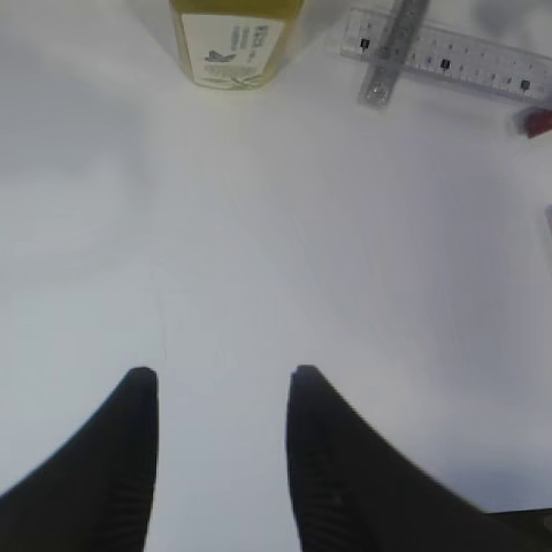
Determine if the end effector, advanced 3.5 inches along its pointing direction, would still be short of the bottle. (Y/N) Answer: Y
Along the approach axis only, how far from the fingertips to the ruler at <467, 62>? Answer: 10.9 inches
Exercise: find the lateral displacement from the fingertips to the bottle. Answer: right: 0.2 inches
Is the ruler at <467, 62> to your left, gripper-wise? (Y/N) Answer: N
